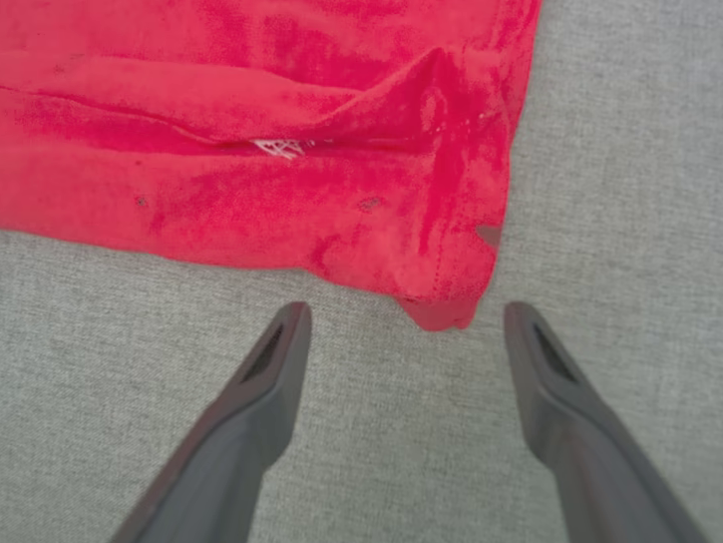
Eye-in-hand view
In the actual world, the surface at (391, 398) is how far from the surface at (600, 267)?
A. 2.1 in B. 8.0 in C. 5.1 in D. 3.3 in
D.

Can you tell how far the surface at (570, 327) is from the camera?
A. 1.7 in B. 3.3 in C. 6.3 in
C.

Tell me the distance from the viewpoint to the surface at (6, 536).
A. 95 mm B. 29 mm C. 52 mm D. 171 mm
D.

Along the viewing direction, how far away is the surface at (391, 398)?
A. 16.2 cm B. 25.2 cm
A.

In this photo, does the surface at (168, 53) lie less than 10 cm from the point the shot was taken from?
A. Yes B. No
B.

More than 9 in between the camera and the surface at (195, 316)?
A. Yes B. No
B.

